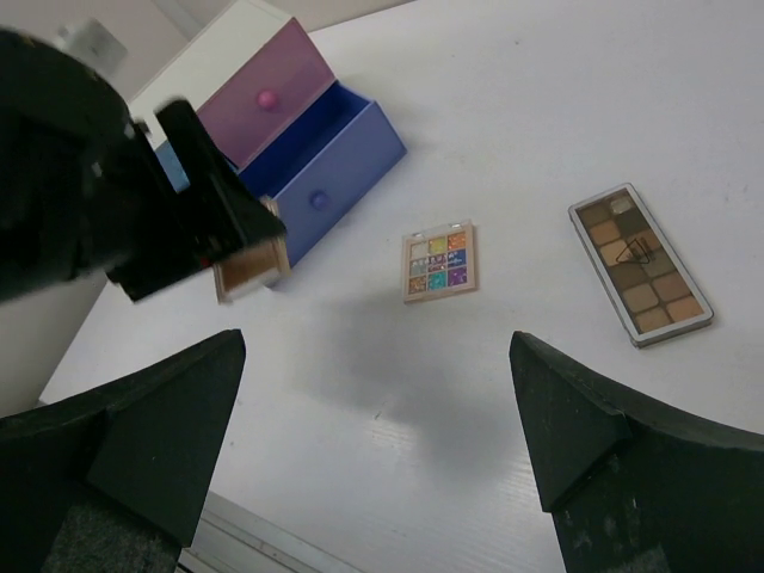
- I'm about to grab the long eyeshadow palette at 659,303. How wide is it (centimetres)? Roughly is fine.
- ~5 cm.
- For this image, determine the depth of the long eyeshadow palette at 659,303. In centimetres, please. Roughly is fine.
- ~32 cm.
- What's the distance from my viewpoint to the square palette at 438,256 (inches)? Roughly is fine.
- ~17 in.
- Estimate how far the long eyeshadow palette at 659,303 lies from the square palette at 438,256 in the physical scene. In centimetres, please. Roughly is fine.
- ~19 cm.
